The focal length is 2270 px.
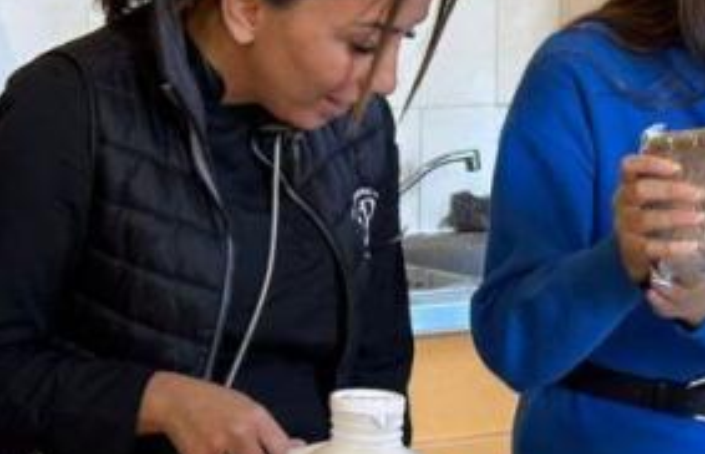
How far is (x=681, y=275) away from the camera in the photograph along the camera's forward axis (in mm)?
1634

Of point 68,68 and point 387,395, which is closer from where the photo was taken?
point 387,395

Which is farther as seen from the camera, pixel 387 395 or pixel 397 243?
pixel 397 243

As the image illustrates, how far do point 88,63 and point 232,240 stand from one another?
0.18 metres

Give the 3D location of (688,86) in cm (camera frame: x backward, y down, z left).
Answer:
(-187, -12, -27)

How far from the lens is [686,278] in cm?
164

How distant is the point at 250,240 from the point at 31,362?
0.66ft

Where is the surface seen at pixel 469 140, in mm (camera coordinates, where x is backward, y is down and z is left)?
(-3718, -140, -190)

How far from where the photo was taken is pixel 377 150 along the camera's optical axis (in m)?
1.91

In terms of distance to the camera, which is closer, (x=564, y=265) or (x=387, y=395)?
(x=387, y=395)

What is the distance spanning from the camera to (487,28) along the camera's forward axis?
3728 mm

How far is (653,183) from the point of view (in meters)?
1.59

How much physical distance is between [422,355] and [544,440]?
121 cm

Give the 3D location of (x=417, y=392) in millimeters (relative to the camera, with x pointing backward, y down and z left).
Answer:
(-3118, 226, -88)

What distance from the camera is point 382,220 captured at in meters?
1.90

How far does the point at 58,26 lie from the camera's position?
3.31 metres

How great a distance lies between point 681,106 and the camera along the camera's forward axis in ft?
6.12

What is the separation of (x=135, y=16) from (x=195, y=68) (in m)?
0.07

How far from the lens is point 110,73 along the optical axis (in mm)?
1718

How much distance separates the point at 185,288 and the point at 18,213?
0.47 feet

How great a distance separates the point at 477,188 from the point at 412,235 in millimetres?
150
